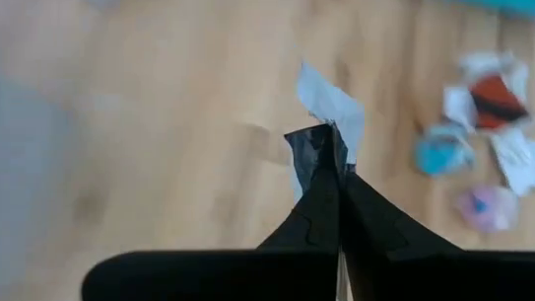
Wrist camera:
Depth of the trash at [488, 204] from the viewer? 12.1 inches
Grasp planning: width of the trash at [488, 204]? 2.3 inches
